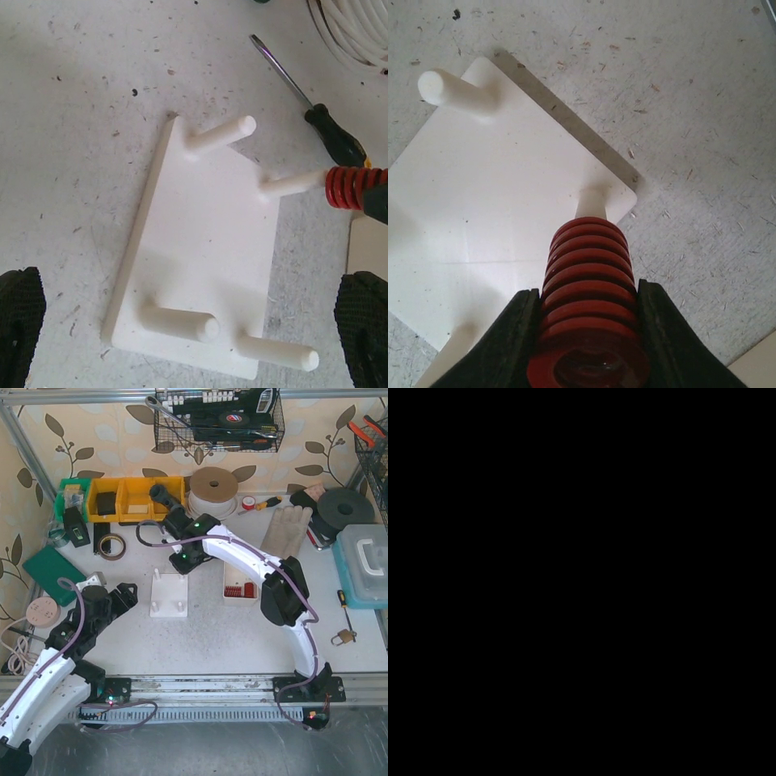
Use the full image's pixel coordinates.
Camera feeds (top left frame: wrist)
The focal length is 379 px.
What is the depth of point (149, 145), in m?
0.274
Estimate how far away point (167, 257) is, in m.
0.244
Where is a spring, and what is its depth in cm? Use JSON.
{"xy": [357, 186], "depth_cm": 22.9}
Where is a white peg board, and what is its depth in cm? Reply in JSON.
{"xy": [205, 243], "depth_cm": 26.5}
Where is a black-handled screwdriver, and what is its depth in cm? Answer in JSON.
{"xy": [336, 135], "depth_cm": 39.8}
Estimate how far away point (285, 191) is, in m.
0.293
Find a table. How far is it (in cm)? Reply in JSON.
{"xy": [22, 117], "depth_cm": 22.3}
